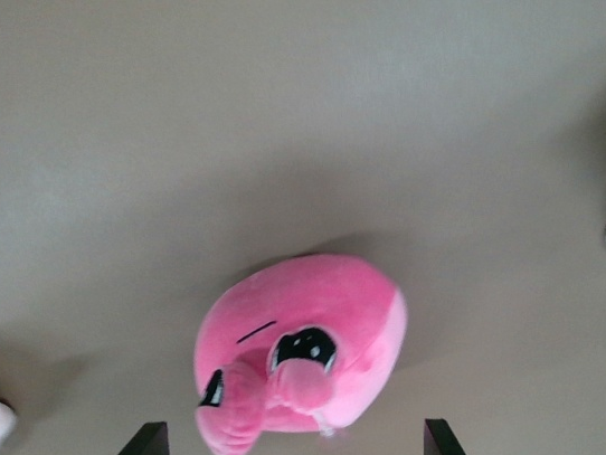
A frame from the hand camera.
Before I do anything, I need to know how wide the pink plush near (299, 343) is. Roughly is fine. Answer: Edge to edge, the pink plush near (299, 343) spans 175 mm.
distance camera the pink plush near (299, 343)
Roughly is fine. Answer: The camera sees the pink plush near (299, 343) at a depth of 273 mm.
